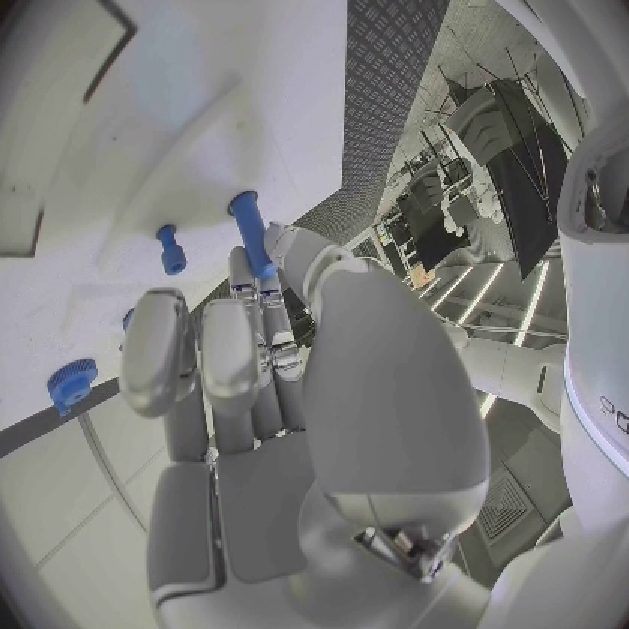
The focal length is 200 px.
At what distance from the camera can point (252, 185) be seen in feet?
0.38

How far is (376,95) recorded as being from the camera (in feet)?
0.35

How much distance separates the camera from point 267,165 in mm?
108

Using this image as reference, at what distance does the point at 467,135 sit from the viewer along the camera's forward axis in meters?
1.06

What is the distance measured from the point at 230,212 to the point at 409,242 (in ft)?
11.62

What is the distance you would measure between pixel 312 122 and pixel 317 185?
0.07 metres

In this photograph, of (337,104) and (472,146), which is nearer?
(337,104)

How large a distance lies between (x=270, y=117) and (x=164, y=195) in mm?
60

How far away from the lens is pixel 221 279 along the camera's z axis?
0.21 meters

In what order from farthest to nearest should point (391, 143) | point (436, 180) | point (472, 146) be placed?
point (436, 180), point (472, 146), point (391, 143)

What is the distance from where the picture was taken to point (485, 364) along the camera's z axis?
32.7cm

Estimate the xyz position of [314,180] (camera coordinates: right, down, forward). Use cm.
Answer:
(0.0, -9.2, 16.0)

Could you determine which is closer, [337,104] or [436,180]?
[337,104]

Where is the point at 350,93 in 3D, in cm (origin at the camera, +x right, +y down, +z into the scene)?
(2.2, -11.4, 9.8)

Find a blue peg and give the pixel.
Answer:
(252, 234)

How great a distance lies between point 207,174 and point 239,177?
2.2 cm

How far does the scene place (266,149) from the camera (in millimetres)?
95

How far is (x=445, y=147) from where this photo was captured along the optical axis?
203.1 cm
